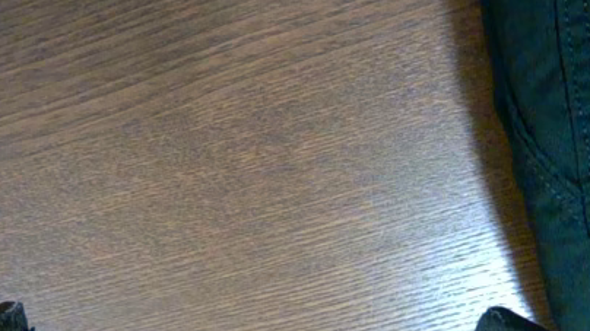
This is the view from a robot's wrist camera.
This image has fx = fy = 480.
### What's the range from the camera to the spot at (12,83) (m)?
0.185

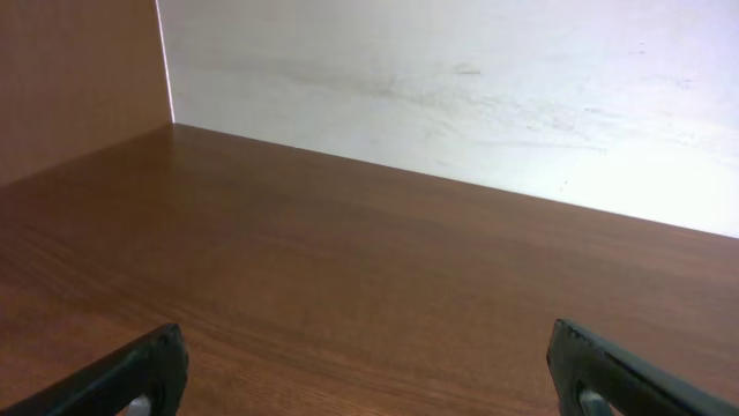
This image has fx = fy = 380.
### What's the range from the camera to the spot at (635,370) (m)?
0.067

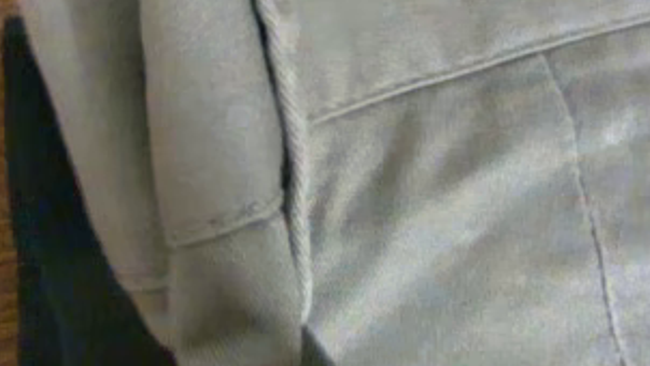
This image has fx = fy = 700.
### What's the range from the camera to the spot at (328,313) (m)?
0.116

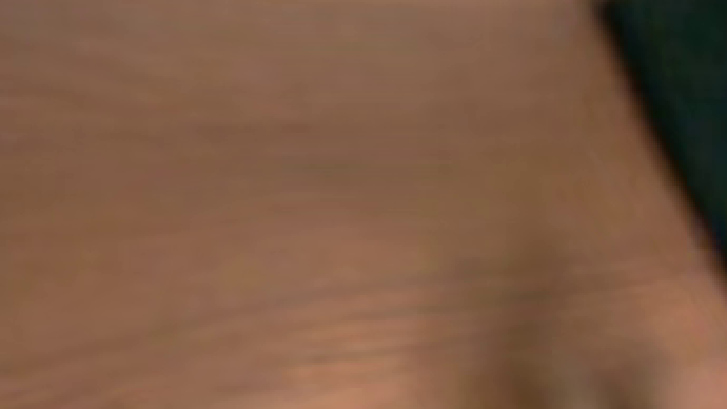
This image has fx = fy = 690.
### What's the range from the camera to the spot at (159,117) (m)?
0.414

